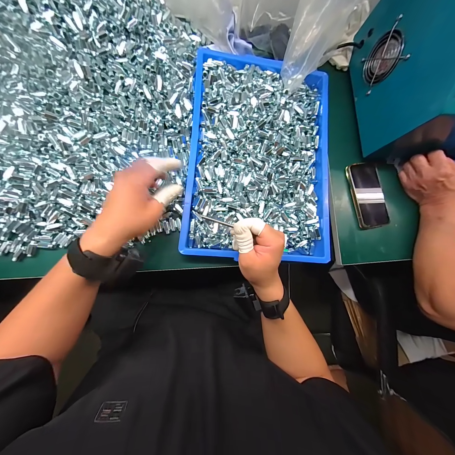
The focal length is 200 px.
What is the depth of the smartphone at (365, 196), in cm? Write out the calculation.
Edges: (359, 163), (376, 227)
True size across the view: about 15.6 cm
Size in pixels = sqrt((376 - 359)^2 + (227 - 163)^2) = 66 px
Depth = focal length * true size / size in pixels = 200 * 15.6 / 66 = 47.3 cm
